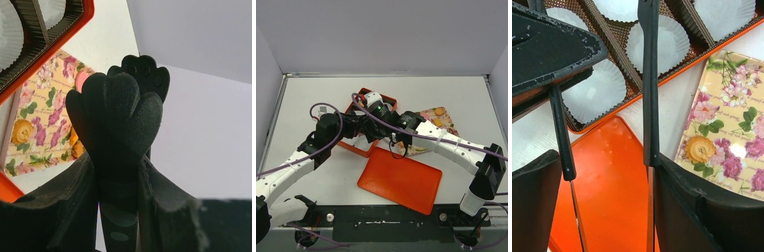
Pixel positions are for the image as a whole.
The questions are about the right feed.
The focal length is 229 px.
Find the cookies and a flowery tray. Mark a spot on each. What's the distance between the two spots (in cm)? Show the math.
Cookies: at (700, 148), depth: about 33.4 cm
Flowery tray: at (754, 73), depth: about 33.0 cm
Gap in the image plane: about 13.5 cm
Depth gap = 33.4 - 33.0 = 0.4 cm
Total distance = sqrt(gap in the image plane^2 + depth gap^2) = sqrt(13.5^2 + 0.4^2) = 13.5 cm
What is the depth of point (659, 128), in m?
0.341
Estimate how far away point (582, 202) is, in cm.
34.9
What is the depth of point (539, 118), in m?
0.343
